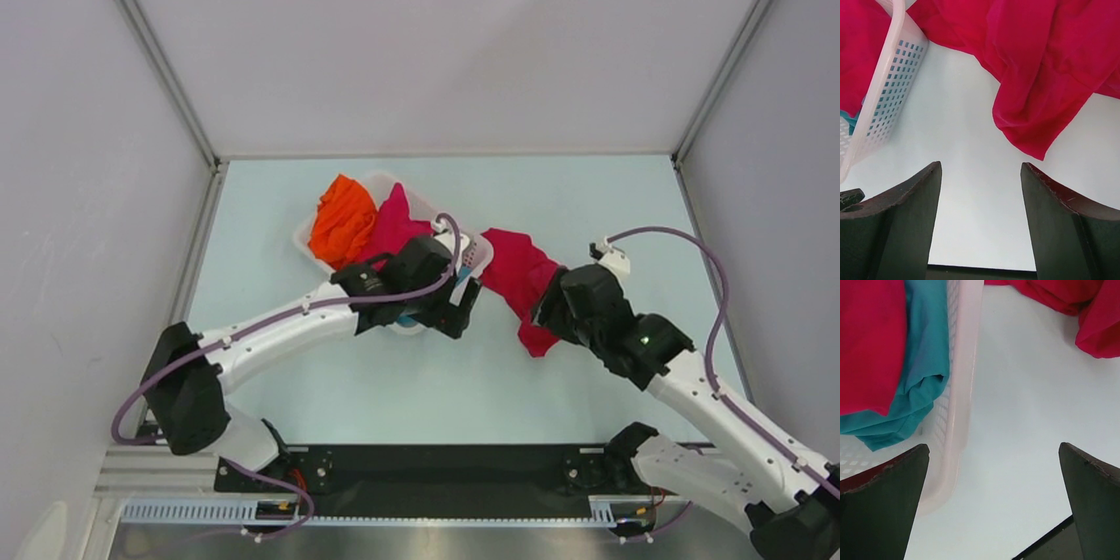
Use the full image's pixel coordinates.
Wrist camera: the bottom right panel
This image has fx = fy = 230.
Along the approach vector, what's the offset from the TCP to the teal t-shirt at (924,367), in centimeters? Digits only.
8.9
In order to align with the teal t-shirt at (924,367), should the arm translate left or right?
left
